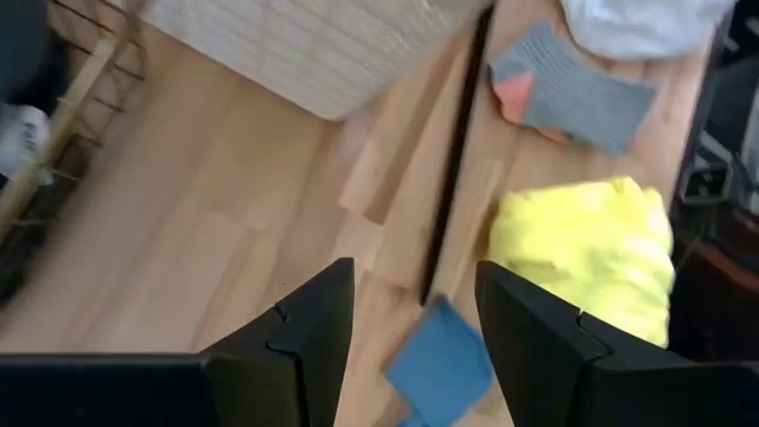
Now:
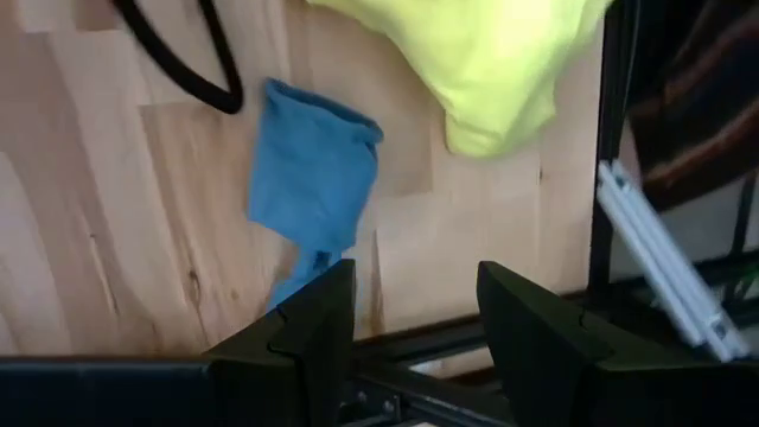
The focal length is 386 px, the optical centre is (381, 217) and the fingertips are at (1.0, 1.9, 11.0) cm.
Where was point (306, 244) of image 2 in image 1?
[426, 417]
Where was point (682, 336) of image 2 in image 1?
out of view
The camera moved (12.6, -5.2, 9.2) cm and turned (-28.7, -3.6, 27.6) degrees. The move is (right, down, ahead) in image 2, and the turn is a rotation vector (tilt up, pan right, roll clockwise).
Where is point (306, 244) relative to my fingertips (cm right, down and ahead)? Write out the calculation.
Match in image 1: (426, 417)
Lens distortion: small
Corrected for the turn = (426, 417) rotated by (28.7, 3.6, -27.6) degrees = (481, 172)
Disparity in x = 481 - 306 = 175 px
Pixels from centre = 481 - 381 = 100 px
Depth = (focal length * move right - pixels from centre * move ahead) / disparity = (386 * 12.6 - 100 * 9.2) / 175 = (4863.6 - 920) / 175 = 3943.6 / 175 = 22.5 cm
Right of the camera = (x - centre x) * depth / focal length = (306 - 381) * 22.5 / 386 = -4.4 cm
Down from the camera = (y - centre y) * depth / focal length = (244 - 217) * 22.5 / 386 = 1.6 cm
Offset = (right, down, depth) - fingertips = (-4.4, 1.6, 22.5) - (1.0, 1.9, 11.0) = (-5.4, -0.3, 11.5) cm
Would closing now pinch that exact spot? no
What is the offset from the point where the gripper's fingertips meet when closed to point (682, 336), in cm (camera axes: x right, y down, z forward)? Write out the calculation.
Match in image 1: out of view, so can't triangulate
Estimated depth ~ 26.8 cm
Right of the camera ~ 21.2 cm
Down from the camera ~ 8.4 cm
Offset = (right, down, depth) - fingertips = (21.2, 8.4, 26.8) - (1.0, 1.9, 11.0) = (20.2, 6.5, 15.8) cm
Would closing now pinch that exact spot? no
